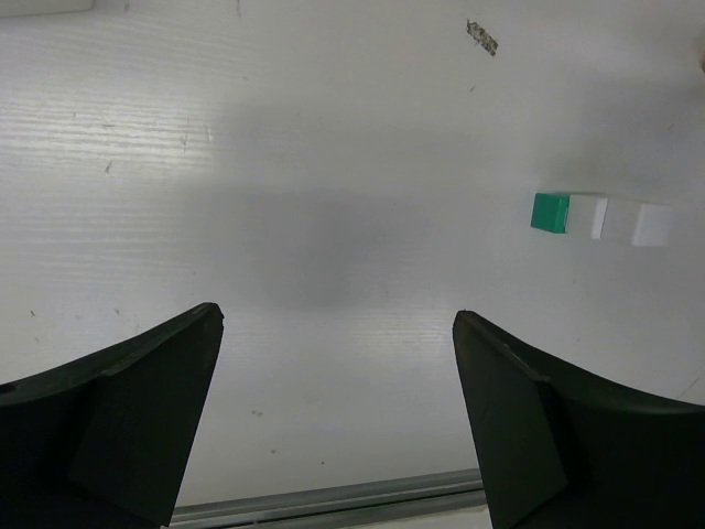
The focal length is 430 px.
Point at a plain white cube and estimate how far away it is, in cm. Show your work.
Location: (632, 223)
Opposite edges: (635, 244), (641, 203)
Size in pixels = sqrt((641 - 635)^2 + (244 - 203)^2) = 41 px
Actual size: about 2.8 cm
Distance = focal length * actual size / size in pixels = 430 * 2.8 / 41 = 29.4 cm
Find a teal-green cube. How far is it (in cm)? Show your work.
Location: (549, 215)
Opposite edges: (547, 231), (552, 192)
Size in pixels = sqrt((552 - 547)^2 + (231 - 192)^2) = 39 px
Actual size: about 3.1 cm
Distance = focal length * actual size / size in pixels = 430 * 3.1 / 39 = 34.2 cm
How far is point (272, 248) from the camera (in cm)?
31.7
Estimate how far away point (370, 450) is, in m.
0.388
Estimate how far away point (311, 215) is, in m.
0.318
